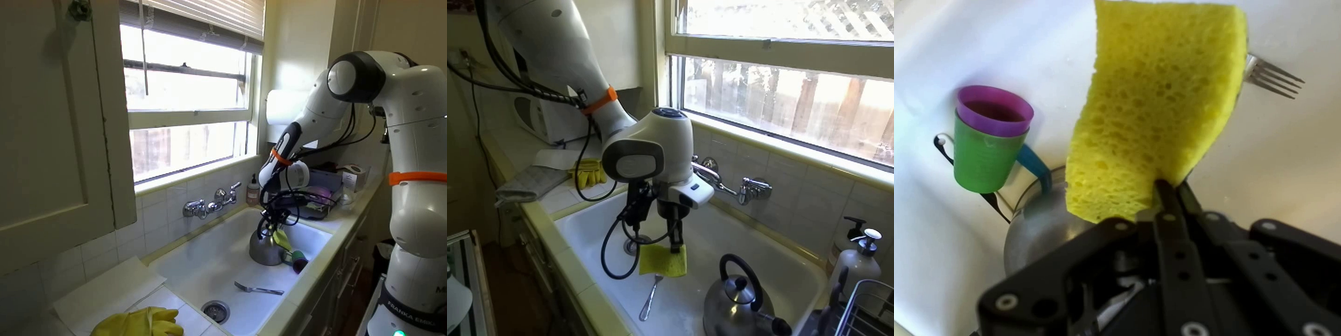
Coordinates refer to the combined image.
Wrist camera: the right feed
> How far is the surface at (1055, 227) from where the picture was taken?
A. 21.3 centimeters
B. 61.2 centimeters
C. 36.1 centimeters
C
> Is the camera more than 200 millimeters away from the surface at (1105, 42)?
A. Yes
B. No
B
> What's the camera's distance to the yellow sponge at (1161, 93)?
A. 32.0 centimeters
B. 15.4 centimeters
B
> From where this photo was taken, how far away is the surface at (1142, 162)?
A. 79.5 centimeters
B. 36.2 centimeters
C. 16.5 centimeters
C
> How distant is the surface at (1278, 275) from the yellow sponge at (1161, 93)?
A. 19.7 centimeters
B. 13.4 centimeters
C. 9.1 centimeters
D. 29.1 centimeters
C
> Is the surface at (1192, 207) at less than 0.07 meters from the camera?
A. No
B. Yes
A
